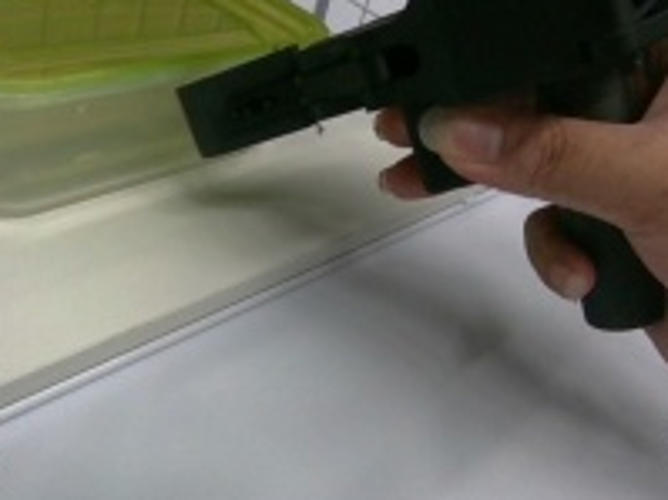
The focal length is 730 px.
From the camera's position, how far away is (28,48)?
29.4 centimetres

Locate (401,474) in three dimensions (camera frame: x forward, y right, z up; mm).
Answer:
(208, 19, -65)

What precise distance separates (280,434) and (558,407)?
10.3 cm

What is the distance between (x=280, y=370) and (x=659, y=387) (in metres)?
0.149

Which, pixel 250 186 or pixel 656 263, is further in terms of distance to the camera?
pixel 250 186

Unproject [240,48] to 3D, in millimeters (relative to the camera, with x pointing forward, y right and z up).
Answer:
(243, -32, 67)

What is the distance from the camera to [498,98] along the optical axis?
18.5 cm

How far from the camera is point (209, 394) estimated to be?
0.209m

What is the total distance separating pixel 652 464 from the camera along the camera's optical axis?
246mm

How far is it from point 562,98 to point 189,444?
0.133 meters

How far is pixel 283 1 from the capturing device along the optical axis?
0.929 feet

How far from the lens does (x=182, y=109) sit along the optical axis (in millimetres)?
220

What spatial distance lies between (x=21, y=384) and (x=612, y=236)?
16.2 cm

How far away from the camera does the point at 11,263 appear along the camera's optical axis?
204mm

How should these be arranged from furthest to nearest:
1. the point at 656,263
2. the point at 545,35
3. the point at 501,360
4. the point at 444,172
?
the point at 501,360
the point at 444,172
the point at 656,263
the point at 545,35

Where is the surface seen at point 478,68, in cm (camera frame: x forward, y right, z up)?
(18.0, 3.4, 4.3)

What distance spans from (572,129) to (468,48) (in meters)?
0.033

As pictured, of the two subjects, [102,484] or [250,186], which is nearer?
[102,484]

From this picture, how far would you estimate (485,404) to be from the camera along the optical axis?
24.3 centimetres

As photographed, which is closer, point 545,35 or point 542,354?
point 545,35

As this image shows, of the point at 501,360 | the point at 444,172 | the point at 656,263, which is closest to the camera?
the point at 656,263

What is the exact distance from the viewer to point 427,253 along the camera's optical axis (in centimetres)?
30.3

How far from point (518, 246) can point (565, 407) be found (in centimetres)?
9.4
